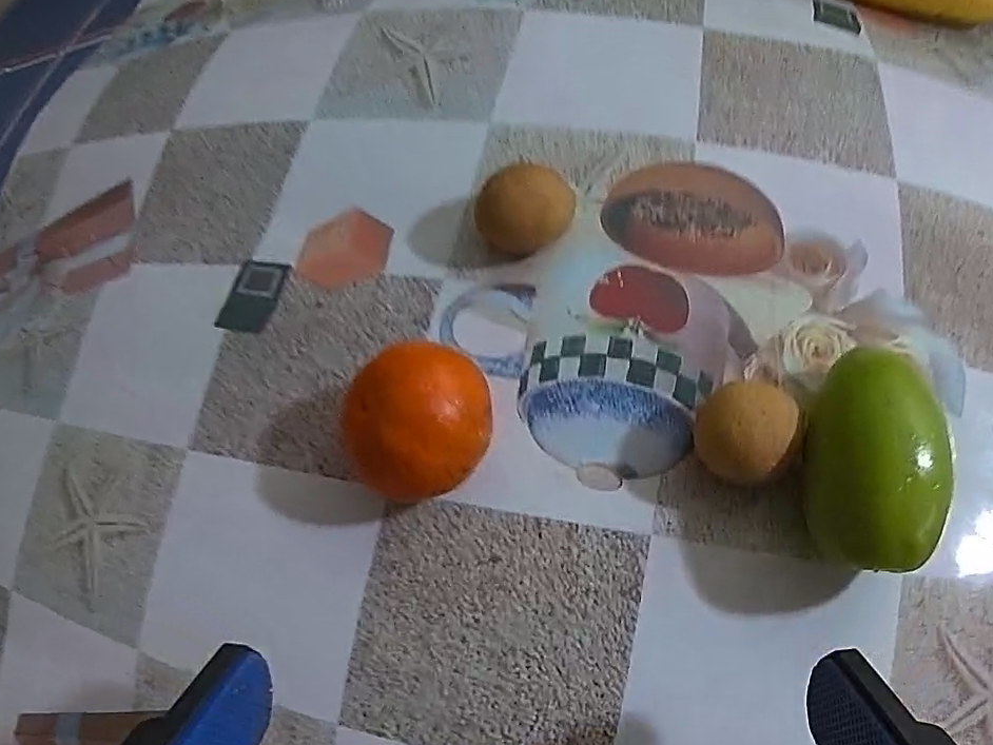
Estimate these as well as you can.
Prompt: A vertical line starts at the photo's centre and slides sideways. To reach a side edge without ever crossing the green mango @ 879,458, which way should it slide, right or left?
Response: left

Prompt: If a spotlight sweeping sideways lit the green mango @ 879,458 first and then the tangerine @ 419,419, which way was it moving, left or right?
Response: left

